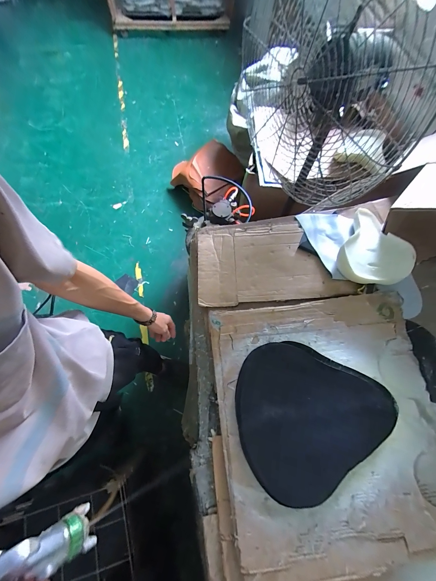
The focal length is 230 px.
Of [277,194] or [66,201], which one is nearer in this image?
[277,194]

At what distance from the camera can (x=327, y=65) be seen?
1.849 feet

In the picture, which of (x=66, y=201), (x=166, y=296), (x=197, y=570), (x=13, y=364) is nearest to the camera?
(x=13, y=364)

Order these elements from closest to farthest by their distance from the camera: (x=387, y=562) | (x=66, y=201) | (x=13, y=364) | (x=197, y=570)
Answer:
(x=13, y=364) < (x=387, y=562) < (x=197, y=570) < (x=66, y=201)

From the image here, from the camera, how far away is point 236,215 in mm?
1115

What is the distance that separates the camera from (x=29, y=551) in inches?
6.37

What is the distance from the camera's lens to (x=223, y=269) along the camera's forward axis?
72.6 centimetres

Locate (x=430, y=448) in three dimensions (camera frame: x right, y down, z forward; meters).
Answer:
(0.510, 0.379, 0.551)

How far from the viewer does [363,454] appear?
523 millimetres

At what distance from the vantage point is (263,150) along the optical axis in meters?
0.958

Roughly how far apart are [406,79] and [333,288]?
467 millimetres

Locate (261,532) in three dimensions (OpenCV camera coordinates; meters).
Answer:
(0.094, 0.527, 0.500)

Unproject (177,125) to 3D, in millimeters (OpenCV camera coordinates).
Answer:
(-357, -1466, 2039)

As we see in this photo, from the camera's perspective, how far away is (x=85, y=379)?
0.401 metres

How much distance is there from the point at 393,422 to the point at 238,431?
1.218 ft

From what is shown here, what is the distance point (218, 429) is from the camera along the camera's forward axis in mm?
599

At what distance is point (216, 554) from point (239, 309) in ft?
1.843

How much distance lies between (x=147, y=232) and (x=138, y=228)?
0.217ft

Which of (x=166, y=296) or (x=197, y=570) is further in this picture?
(x=166, y=296)

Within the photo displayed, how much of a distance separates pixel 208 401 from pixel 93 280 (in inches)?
16.96

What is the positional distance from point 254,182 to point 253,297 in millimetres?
784

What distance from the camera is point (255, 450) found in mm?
539
